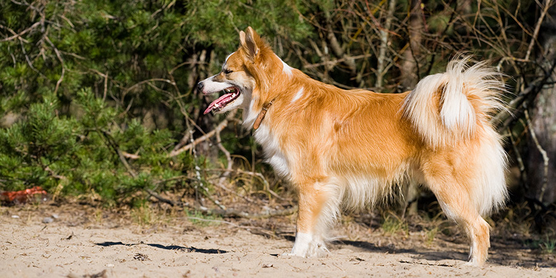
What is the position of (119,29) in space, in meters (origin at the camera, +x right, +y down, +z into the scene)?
(-2.20, -1.52, 14.02)

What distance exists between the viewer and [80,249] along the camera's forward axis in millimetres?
8930

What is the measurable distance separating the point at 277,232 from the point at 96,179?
2.37 metres

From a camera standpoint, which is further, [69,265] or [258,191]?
[258,191]

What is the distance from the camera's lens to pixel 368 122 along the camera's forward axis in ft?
29.6

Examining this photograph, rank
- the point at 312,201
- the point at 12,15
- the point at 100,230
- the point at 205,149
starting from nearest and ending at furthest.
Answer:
the point at 312,201 → the point at 100,230 → the point at 12,15 → the point at 205,149

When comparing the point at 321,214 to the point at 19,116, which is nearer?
the point at 321,214

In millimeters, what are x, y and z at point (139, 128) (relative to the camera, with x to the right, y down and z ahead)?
(-1839, -138, 13406)

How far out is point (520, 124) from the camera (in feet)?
57.3

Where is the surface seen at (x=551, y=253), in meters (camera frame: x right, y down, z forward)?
(3.20, 1.34, 11.84)

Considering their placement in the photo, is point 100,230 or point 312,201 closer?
point 312,201

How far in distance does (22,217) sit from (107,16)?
3.21m

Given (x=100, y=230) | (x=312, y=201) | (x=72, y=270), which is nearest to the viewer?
(x=72, y=270)

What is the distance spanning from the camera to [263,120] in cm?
953

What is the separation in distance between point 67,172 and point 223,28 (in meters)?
2.74

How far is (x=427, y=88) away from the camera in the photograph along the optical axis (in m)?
8.51

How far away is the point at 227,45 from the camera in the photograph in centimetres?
1379

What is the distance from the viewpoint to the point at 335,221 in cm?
970

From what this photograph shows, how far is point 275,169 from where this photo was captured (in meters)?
9.37

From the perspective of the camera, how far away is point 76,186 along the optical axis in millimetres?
12750

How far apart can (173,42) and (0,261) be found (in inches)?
277

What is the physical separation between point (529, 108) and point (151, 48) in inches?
217

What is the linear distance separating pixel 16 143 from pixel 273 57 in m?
4.49
